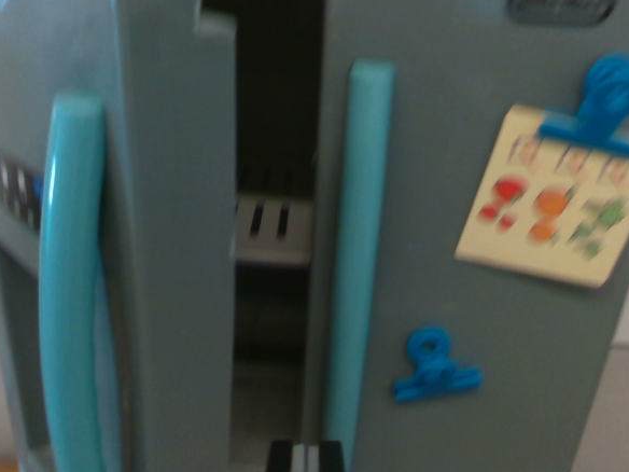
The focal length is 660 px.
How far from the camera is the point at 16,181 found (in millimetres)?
279

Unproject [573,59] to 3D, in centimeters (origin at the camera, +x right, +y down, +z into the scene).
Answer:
(12.0, -8.2, 31.0)

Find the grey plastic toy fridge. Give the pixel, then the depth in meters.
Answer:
[477,331], 0.360 meters

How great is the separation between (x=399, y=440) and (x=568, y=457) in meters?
0.105

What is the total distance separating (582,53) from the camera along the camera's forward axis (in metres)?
0.309

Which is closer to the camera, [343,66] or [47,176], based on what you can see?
[47,176]

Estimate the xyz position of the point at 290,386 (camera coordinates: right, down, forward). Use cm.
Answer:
(-1.6, 10.0, 43.8)

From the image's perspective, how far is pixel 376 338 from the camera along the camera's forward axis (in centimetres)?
35.8

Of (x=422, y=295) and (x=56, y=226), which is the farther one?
(x=422, y=295)

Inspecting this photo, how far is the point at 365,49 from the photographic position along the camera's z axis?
1.004 feet

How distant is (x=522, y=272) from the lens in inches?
13.70

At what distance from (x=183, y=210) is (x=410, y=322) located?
6.48 inches

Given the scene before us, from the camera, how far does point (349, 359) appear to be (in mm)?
331

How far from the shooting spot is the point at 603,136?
31.9 cm

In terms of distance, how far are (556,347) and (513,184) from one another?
0.102m

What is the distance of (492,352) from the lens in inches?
14.38

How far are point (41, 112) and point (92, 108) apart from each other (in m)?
0.045
